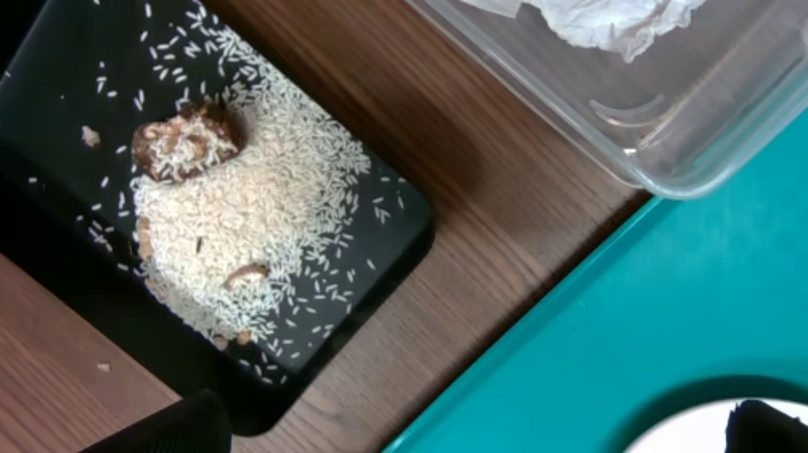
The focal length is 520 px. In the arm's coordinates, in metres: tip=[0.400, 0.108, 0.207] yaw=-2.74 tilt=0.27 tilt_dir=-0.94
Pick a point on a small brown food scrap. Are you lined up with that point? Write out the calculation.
Small brown food scrap: at (183, 145)
Spot straight below the gripper: (501, 223)
Gap right in the picture ≈ -0.174 m
Gap up in the picture ≈ 0.045 m
Picture right, in the arm's axes = (cos(yaw), sin(yaw)) = (cos(-2.74), sin(-2.74)) = (-0.920, -0.391)
Picture up, in the arm's axes = (-sin(yaw), cos(yaw)) = (0.391, -0.920)
Move = gap right * picture right + gap up * picture up = -0.174 * (-0.920, -0.391) + 0.045 * (0.391, -0.920) = (0.178, 0.027) m
New position = tip + move = (0.400, 0.108) + (0.178, 0.027) = (0.578, 0.135) m
Length of the move = sqrt(0.178^2 + 0.027^2) = 0.180 m
Lined up (within 0.02 m)? 0.180 >= 0.02, so no
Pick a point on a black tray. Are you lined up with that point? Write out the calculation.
Black tray: at (48, 100)
Spot straight below the gripper: (501, 223)
Gap right in the picture ≈ -0.274 m
Gap up in the picture ≈ 0.071 m
Picture right, in the arm's axes = (cos(yaw), sin(yaw)) = (cos(-2.74), sin(-2.74)) = (-0.920, -0.391)
Picture up, in the arm's axes = (-sin(yaw), cos(yaw)) = (0.391, -0.920)
Move = gap right * picture right + gap up * picture up = -0.274 * (-0.920, -0.391) + 0.071 * (0.391, -0.920) = (0.280, 0.042) m
New position = tip + move = (0.400, 0.108) + (0.280, 0.042) = (0.680, 0.150) m
Length of the move = sqrt(0.280^2 + 0.042^2) = 0.283 m
Lined up (within 0.02 m)? 0.283 >= 0.02, so no
